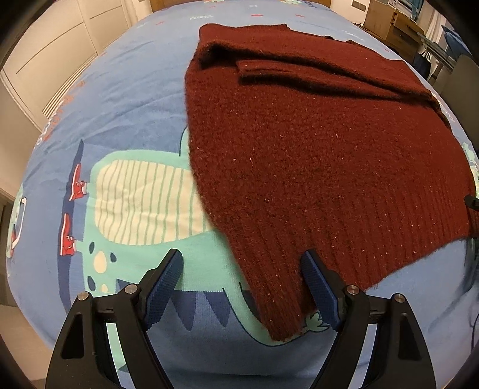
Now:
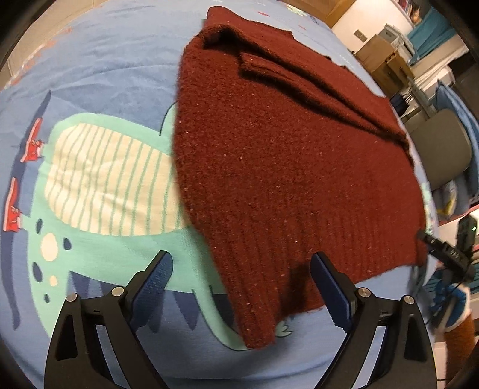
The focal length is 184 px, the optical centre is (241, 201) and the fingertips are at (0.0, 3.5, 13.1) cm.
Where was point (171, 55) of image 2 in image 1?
[176, 84]
